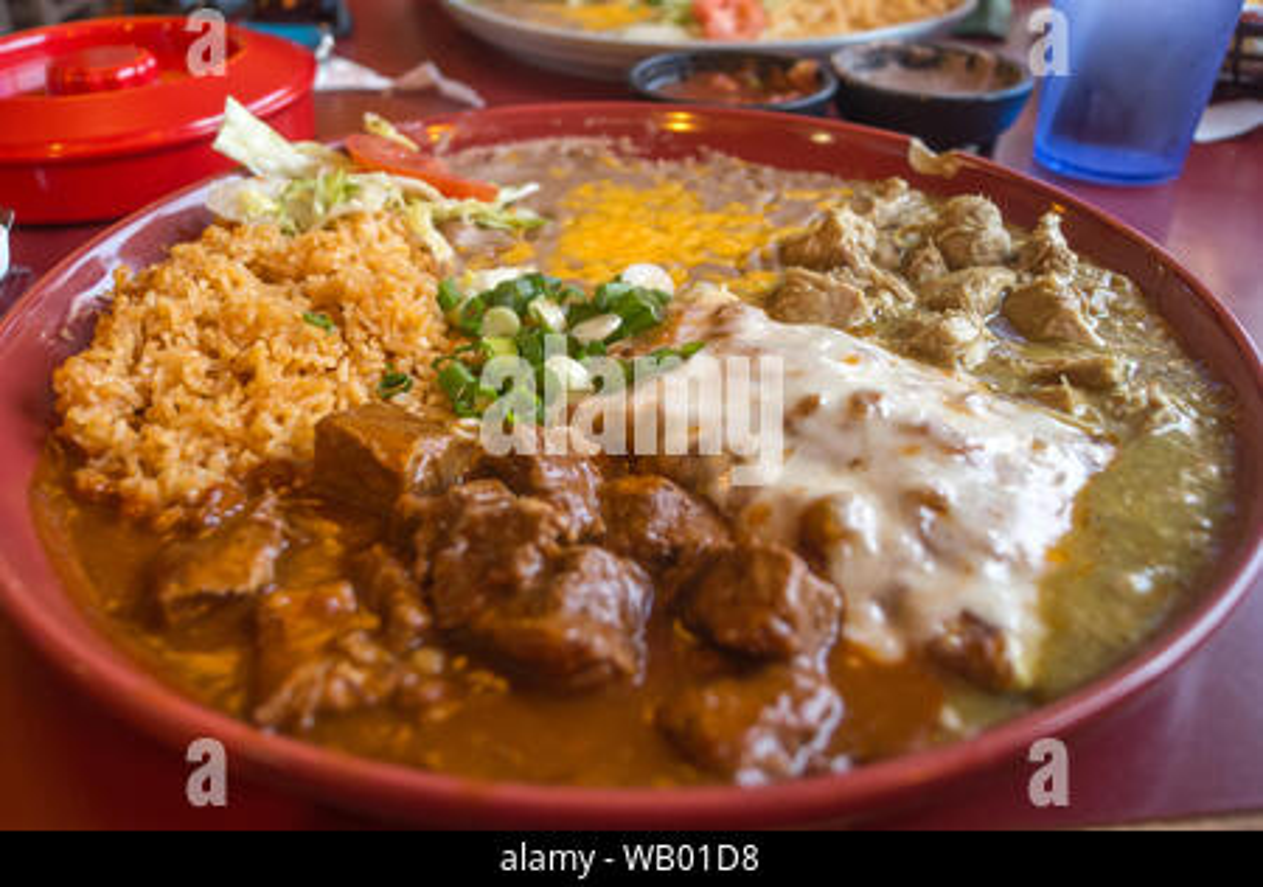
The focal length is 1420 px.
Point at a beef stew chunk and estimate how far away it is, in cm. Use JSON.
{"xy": [534, 590], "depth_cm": 30.4}
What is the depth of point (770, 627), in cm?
29.8
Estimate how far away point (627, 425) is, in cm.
36.3
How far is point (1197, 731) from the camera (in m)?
0.299
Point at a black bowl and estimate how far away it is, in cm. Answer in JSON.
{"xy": [728, 63], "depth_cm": 56.6}
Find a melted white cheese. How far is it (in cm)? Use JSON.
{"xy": [902, 478], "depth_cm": 32.9}
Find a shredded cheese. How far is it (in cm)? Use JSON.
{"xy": [652, 231], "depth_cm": 46.8}
